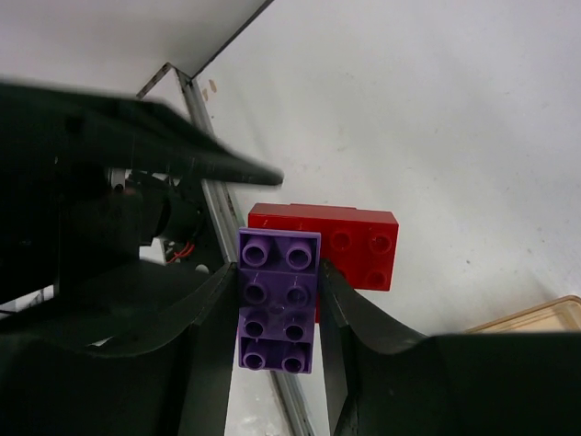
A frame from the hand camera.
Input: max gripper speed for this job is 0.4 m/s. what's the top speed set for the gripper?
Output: it's set to 0.4 m/s.
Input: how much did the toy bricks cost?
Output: i can't tell the price from a photo.
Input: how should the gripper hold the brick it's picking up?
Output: by its opposite sides, gently but firmly
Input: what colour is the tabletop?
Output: the tabletop is white.
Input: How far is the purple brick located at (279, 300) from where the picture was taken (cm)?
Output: 14.1 cm
